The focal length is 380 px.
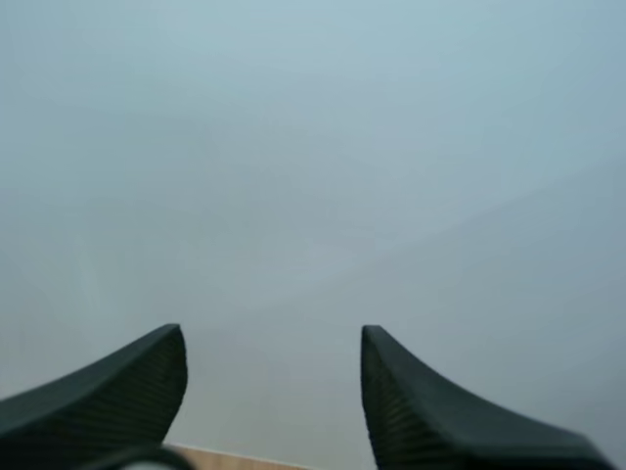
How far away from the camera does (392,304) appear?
1.191 ft

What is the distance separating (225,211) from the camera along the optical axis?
33.6 cm

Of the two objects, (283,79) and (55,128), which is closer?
(283,79)

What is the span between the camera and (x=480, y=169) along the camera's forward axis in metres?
0.292

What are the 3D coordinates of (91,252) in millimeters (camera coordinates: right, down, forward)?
(-225, 13, 378)

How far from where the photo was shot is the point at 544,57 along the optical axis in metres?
0.251

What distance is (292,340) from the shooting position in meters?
0.401

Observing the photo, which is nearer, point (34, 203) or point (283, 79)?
point (283, 79)

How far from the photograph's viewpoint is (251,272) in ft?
1.197

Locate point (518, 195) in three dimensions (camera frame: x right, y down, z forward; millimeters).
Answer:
(161, -35, 298)

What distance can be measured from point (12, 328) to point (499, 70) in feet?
1.870

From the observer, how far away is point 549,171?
287 millimetres

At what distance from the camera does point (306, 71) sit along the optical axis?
273mm

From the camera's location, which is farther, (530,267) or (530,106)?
(530,267)

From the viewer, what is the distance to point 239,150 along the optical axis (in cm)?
30.7

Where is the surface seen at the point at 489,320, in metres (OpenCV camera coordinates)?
(0.166, 0.078, 0.359)

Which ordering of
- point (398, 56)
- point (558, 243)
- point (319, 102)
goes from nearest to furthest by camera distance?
point (398, 56), point (319, 102), point (558, 243)

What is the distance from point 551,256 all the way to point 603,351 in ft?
0.419

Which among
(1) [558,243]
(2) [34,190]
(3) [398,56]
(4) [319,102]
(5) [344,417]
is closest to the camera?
(3) [398,56]

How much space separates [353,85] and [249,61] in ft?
0.253

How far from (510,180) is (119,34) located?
0.314 meters

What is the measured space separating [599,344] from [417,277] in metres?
0.190

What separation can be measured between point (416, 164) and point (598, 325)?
0.236 meters
